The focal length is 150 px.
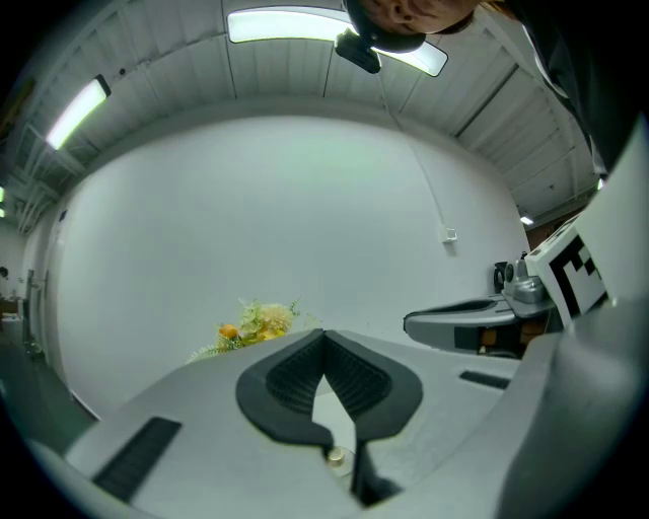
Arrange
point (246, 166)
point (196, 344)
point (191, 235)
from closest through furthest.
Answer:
point (196, 344), point (191, 235), point (246, 166)

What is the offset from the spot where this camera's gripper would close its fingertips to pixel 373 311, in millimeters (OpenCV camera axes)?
(180, 152, 444)

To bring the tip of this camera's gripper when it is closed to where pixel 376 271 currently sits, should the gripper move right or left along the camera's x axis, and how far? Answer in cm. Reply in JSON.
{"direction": "right", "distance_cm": 20.1}

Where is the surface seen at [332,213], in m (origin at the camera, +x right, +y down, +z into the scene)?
(0.031, -0.191, 0.631)

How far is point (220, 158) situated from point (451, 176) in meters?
1.52

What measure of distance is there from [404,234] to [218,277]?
2.629 ft

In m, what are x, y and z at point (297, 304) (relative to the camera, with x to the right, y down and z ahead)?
(-0.096, 0.164, 0.524)

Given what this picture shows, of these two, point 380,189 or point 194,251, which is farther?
point 380,189

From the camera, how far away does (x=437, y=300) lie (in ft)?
1.98

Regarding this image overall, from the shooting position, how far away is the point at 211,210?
22.13 inches

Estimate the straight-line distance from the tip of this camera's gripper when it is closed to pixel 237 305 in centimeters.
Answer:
51.1

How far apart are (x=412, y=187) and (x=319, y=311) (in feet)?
2.67

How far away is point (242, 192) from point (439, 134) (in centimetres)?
183.2

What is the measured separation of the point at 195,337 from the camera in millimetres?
436

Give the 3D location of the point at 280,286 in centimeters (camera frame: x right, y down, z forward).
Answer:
(-15.9, 10.1, 53.1)

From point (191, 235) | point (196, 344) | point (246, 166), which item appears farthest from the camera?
point (246, 166)

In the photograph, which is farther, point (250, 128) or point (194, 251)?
point (250, 128)

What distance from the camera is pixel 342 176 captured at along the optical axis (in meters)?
0.69

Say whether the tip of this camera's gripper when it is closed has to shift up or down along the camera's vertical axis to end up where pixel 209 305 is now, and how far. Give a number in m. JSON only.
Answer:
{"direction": "down", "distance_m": 0.122}

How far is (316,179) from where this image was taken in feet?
2.18

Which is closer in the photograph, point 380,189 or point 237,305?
point 237,305

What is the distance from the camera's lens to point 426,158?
2.819 feet

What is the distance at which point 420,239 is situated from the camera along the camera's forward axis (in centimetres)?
66.4

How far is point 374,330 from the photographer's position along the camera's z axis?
0.54m

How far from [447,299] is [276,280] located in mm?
785

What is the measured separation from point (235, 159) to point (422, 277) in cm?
107.9

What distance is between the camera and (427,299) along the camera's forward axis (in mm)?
597
